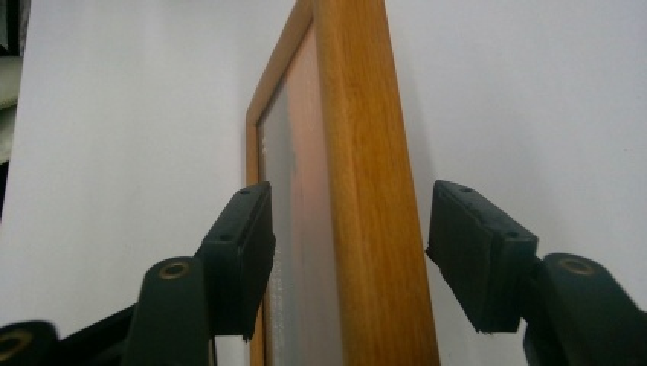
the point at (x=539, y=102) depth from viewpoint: 8.3 inches
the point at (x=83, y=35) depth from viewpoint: 9.3 inches
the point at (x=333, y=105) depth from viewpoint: 3.5 inches
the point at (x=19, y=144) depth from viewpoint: 8.5 inches
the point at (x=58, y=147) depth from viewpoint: 8.5 inches
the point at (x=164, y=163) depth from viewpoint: 8.2 inches
